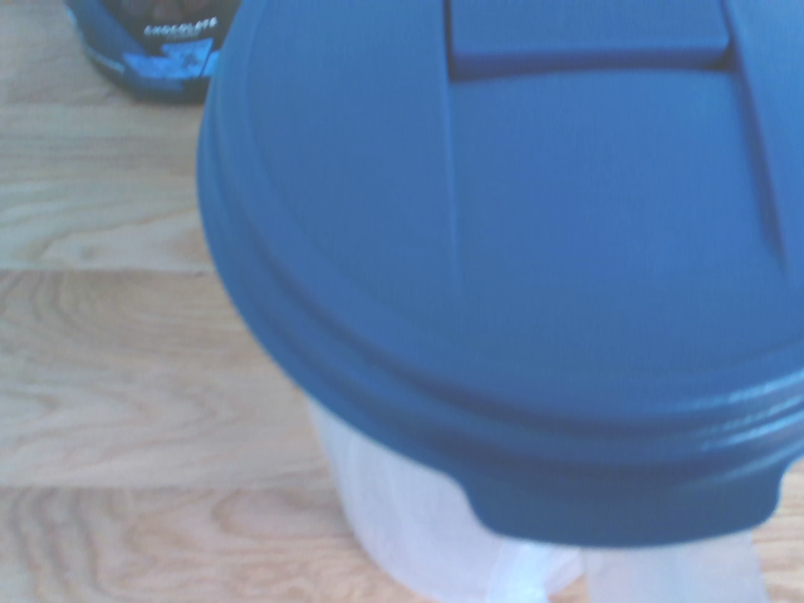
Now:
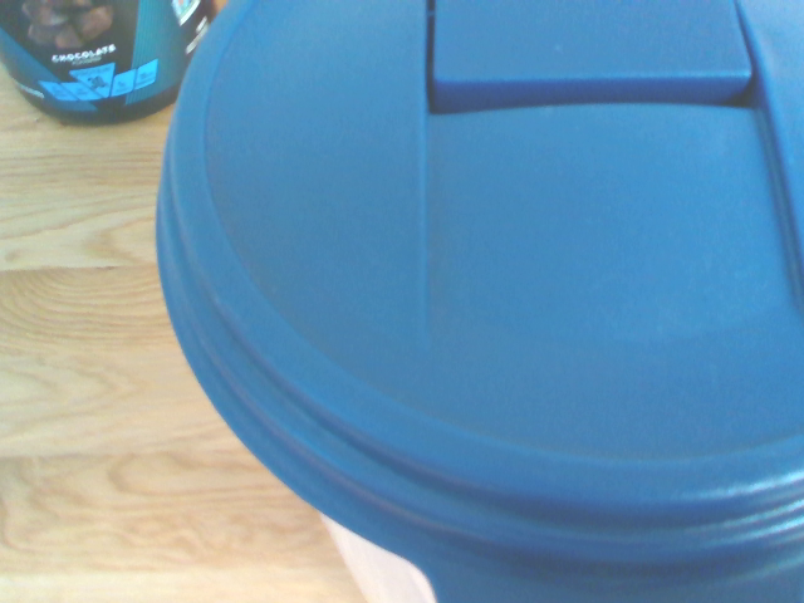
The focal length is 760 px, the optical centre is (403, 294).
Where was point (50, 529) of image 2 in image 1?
[149, 574]
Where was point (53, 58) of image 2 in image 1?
[146, 29]
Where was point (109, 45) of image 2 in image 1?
[211, 19]
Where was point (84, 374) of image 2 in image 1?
[179, 395]
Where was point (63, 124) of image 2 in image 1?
[137, 101]
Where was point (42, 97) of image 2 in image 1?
[121, 71]
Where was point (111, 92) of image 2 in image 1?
[203, 71]
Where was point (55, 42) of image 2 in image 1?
[153, 12]
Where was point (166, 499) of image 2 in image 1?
[278, 545]
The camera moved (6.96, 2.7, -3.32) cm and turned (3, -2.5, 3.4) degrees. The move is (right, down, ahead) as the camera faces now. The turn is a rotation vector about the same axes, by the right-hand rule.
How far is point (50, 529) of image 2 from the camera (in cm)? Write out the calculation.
In image 1: (149, 574)
Lens distortion: small
Corrected for the turn = (149, 574) rotated by (-3, 2.5, -3.4) degrees = (199, 630)
Parallax in x = 199 − 50 = 149 px
Pixels from centre = 199 − 403 = -204 px
Depth = (focal length × move right − pixels from centre × move ahead) / parallax = (760 × 6.96 − (-204) × (-3.32)) / 149 = (5289.6 − 677.28) / 149 = 4612.32 / 149 = 31.0 cm
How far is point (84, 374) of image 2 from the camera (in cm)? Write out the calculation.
In image 1: (179, 395)
Lens distortion: small
Corrected for the turn = (179, 395) rotated by (-3, 2.5, -3.4) degrees = (220, 447)
Parallax in x = 220 − 84 = 136 px
Pixels from centre = 220 − 403 = -183 px
Depth = (focal length × move right − pixels from centre × move ahead) / parallax = (760 × 6.96 − (-183) × (-3.32)) / 136 = (5289.6 − 607.56) / 136 = 4682.04 / 136 = 34.4 cm
